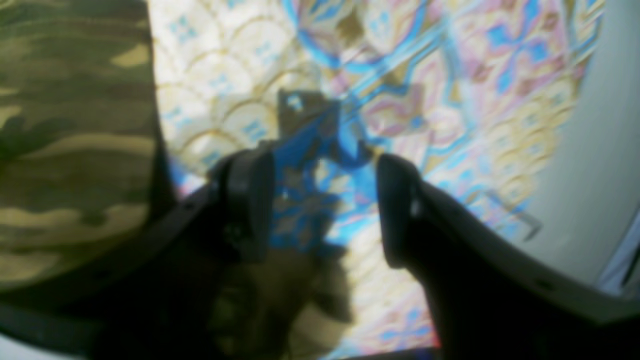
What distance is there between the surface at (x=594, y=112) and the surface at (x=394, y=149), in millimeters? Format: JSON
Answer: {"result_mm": 195}
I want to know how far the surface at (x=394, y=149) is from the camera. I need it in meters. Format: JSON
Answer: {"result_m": 0.189}
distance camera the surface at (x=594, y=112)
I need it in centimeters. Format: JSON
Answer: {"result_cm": 23.3}
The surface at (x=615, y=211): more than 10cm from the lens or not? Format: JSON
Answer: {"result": true}
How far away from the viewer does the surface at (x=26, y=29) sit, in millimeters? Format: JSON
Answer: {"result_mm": 109}
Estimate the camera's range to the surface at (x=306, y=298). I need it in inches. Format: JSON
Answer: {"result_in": 8.6}
